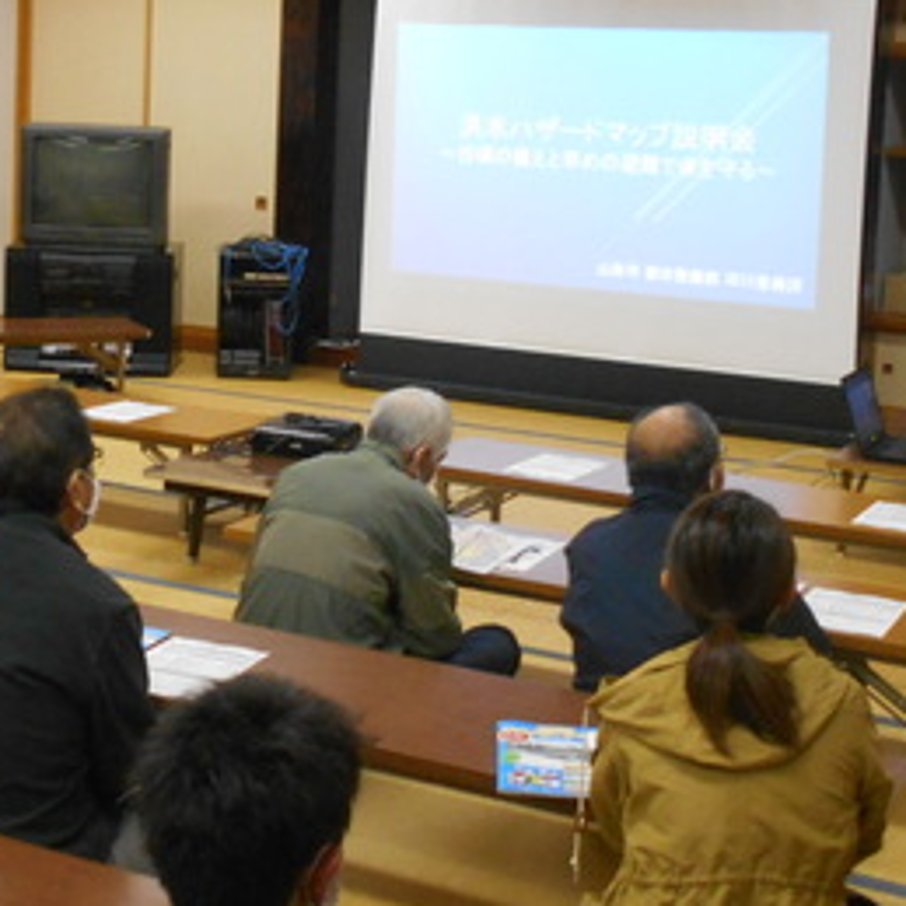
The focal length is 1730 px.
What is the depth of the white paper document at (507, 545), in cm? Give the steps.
Edge pixels: (452, 545), (564, 559)
Real size: about 28.5 cm
Apparent size = sqrt((564 - 452)^2 + (559 - 545)^2) = 113 px
Distance from the camera = focal length * real size / apparent size = 1730 * 28.5 / 113 = 436.3 cm
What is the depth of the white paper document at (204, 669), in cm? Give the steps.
Edge pixels: (150, 642), (264, 659)
Real size: about 21.3 cm
Apparent size = sqrt((264 - 150)^2 + (659 - 642)^2) = 115 px
Distance from the camera = focal length * real size / apparent size = 1730 * 21.3 / 115 = 320.4 cm
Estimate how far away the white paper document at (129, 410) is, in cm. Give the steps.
Edge pixels: (85, 411), (171, 411)
Real size: about 29.2 cm
Apparent size = 171 - 85 = 86 px
Distance from the camera = focal length * real size / apparent size = 1730 * 29.2 / 86 = 587.4 cm
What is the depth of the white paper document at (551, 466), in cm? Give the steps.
Edge pixels: (516, 461), (603, 471)
Real size: about 26.3 cm
Apparent size = sqrt((603 - 516)^2 + (471 - 461)^2) = 88 px
Distance from the camera = focal length * real size / apparent size = 1730 * 26.3 / 88 = 517.0 cm
